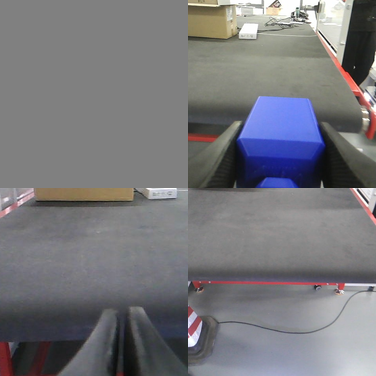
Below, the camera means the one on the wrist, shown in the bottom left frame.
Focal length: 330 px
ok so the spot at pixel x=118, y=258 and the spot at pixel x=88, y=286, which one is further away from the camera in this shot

The spot at pixel x=118, y=258.

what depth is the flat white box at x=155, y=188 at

1545 mm.

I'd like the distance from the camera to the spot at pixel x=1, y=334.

622 mm.

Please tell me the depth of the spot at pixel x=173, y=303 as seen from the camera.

598 mm.

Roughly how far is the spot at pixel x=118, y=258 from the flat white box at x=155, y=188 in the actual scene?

883 mm.

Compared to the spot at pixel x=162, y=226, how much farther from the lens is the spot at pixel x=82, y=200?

466 mm.

